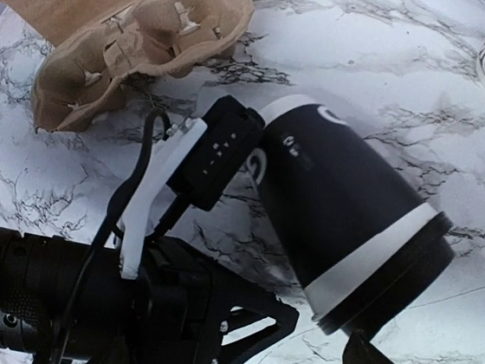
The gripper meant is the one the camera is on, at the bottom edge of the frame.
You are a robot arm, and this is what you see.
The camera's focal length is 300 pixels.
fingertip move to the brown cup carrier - left 7 centimetres, up 12 centimetres, forward 22 centimetres
